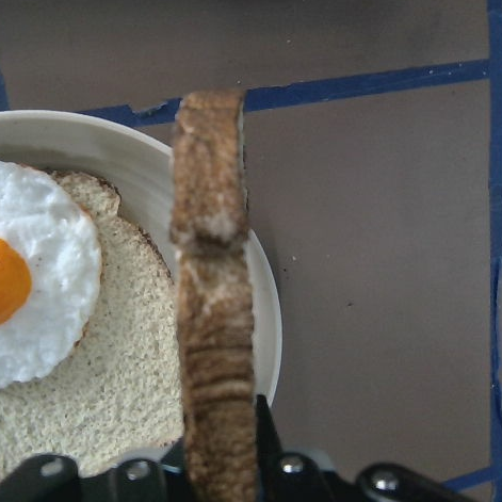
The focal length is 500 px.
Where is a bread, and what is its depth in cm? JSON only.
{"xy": [209, 224], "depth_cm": 10.2}
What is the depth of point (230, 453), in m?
0.105
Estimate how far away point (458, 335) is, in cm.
27.5
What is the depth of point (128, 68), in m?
0.210
